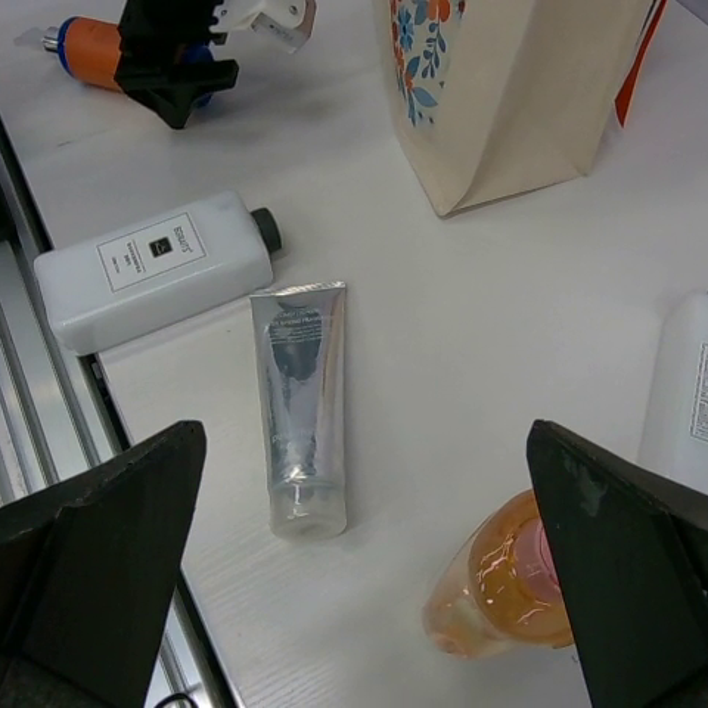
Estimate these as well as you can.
The beige bottle seen at (x=497, y=601) right of the gripper? Reply YES or NO.
Answer:
YES
depth of the beige bottle seen at (x=497, y=601)
Use a full sentence.
Answer:
The beige bottle seen at (x=497, y=601) appears at a camera distance of 0.212 metres.
